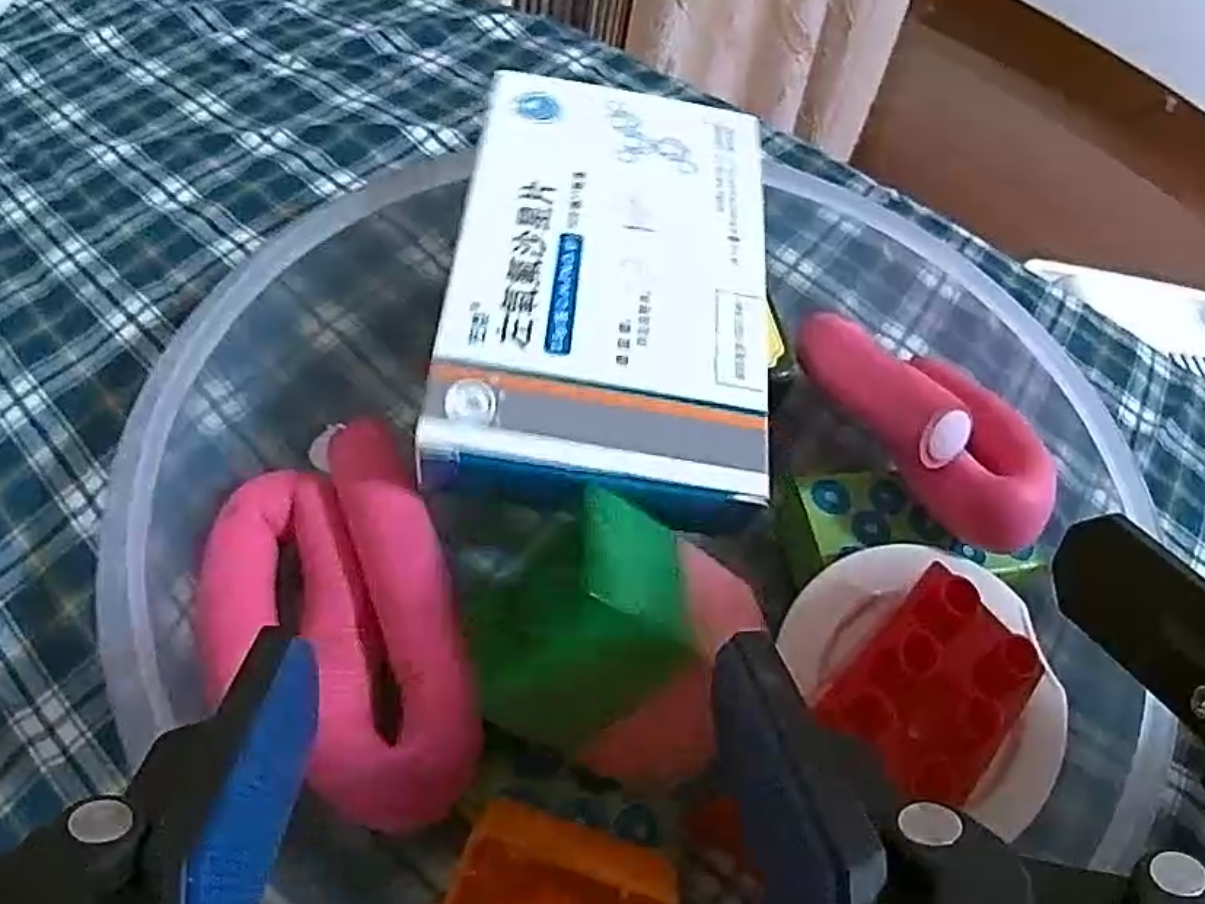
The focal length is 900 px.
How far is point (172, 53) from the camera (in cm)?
31.4
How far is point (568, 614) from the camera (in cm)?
13.0
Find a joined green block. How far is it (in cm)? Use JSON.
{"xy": [574, 645], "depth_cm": 13.1}
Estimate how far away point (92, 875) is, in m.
0.065
